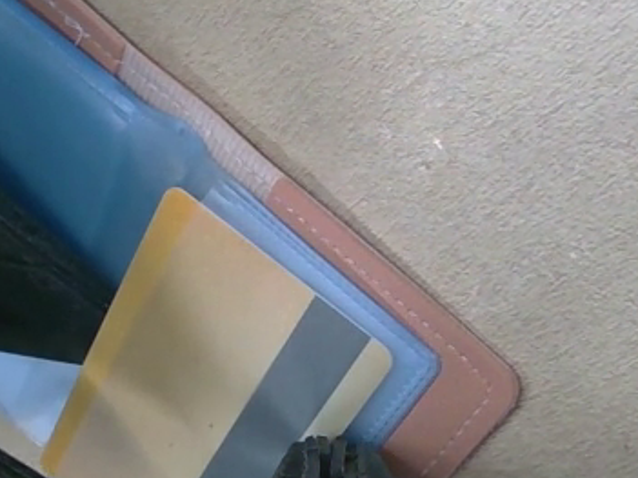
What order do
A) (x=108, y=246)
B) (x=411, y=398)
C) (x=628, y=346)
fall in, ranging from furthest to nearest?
(x=108, y=246) > (x=411, y=398) > (x=628, y=346)

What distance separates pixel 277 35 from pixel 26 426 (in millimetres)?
115

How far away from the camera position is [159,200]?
15.9 centimetres

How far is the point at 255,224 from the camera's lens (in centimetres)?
15.2

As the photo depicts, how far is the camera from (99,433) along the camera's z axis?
177 millimetres

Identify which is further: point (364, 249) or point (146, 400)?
point (146, 400)

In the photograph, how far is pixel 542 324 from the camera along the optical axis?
12.9 cm

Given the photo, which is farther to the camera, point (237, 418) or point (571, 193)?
point (237, 418)

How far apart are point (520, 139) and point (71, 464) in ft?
0.42

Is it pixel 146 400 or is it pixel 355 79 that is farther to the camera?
pixel 146 400

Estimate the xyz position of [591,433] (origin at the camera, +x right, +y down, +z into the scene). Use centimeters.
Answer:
(4.5, 3.2, 12.8)

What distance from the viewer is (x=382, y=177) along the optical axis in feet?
0.46

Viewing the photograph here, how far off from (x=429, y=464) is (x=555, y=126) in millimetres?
66

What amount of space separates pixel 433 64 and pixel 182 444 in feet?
0.31

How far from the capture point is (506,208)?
0.13 metres

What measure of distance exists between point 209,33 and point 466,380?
0.270ft

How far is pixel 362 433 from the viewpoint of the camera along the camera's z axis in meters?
0.15

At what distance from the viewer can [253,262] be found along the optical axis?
0.15 meters

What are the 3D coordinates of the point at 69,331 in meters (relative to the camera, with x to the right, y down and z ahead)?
(-0.054, 0.020, 0.171)

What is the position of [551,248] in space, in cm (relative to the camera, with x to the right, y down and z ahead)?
(3.8, 0.2, 12.6)

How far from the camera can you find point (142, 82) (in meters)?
0.17

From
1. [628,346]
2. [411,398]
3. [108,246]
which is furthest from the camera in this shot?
[108,246]

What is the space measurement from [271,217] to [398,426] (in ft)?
0.15
